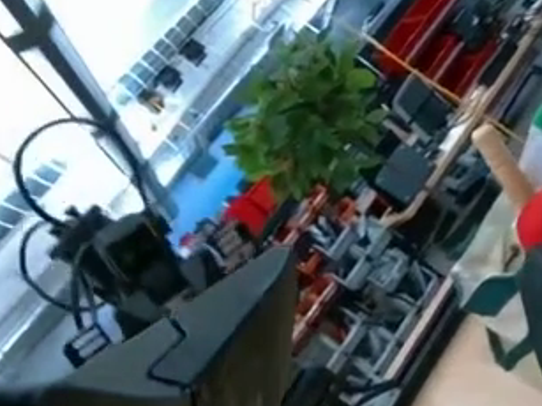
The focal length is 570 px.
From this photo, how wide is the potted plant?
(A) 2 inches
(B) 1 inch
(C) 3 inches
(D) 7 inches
(D) 7 inches
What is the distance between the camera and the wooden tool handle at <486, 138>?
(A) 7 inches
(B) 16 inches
(B) 16 inches
